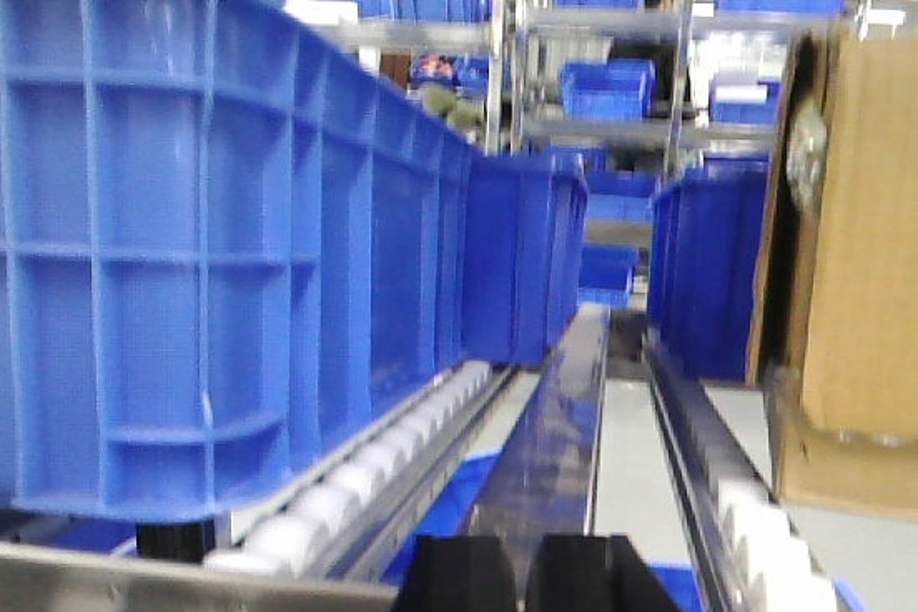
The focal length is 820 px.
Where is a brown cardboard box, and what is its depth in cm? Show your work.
Position in the image: (912, 250)
Endpoints: (900, 34), (900, 516)
Apparent size = 516 - 34 = 482 px
True size ≈ 18.9 cm
Distance from the camera = focal length · true size / apparent size = 820 · 18.9 / 482 = 32.2 cm
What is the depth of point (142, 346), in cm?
24.9
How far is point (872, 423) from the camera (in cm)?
32.5
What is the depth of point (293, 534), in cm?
31.1
